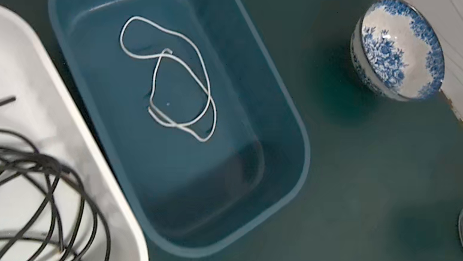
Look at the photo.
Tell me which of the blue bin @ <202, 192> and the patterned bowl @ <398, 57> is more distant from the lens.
The patterned bowl.

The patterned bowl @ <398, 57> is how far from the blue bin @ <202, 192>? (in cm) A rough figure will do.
30 cm.

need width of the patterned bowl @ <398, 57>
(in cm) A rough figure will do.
12 cm.

